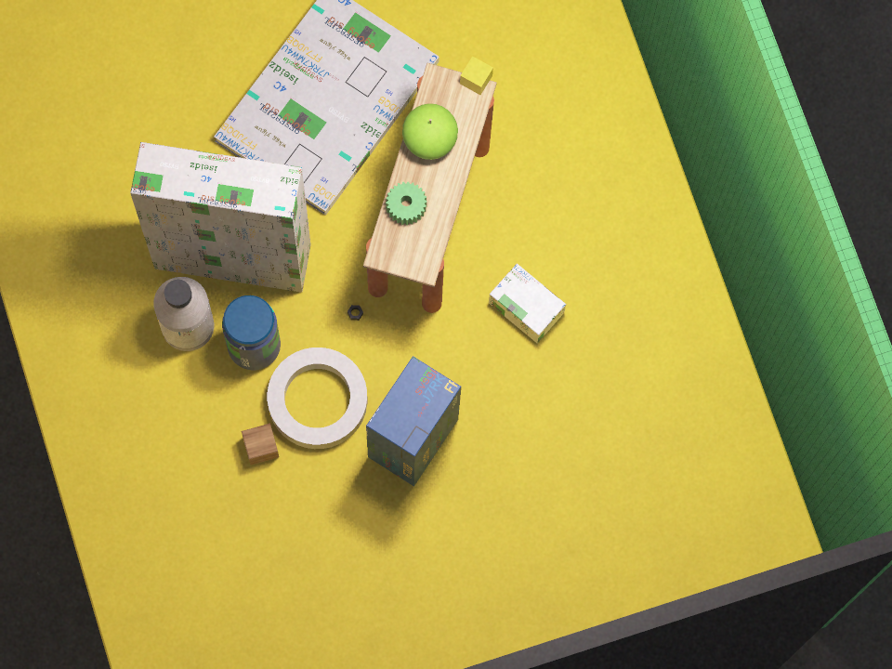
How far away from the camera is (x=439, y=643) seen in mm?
2952

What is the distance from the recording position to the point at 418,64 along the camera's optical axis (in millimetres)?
3112

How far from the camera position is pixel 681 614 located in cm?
262.1

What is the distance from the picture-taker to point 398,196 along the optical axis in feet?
9.493

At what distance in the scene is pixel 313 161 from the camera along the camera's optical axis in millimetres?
3078

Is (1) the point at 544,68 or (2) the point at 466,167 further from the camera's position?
(1) the point at 544,68

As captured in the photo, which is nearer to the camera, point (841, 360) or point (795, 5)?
point (841, 360)

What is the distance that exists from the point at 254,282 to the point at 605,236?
41.6 cm

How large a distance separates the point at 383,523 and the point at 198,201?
45.5 cm

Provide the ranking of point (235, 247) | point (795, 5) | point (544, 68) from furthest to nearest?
point (795, 5)
point (544, 68)
point (235, 247)

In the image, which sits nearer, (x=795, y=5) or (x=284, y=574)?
(x=284, y=574)

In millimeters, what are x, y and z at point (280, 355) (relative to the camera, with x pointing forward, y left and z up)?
(3035, 193, -24)

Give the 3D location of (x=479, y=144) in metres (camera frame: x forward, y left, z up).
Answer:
(3.057, -0.040, 0.222)

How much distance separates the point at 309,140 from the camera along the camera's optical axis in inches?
121.44

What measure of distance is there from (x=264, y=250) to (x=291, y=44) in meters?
0.326

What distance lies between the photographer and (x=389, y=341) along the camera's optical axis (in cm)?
304.2

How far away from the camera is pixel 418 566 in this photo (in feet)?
9.758

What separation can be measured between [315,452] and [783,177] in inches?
24.38

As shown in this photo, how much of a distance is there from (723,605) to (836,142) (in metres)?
1.284

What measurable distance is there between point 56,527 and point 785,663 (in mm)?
1014

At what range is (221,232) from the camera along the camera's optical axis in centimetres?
287.0

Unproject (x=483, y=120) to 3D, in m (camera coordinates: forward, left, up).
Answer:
(2.938, -0.042, 0.241)

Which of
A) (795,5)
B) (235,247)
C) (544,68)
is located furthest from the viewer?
(795,5)
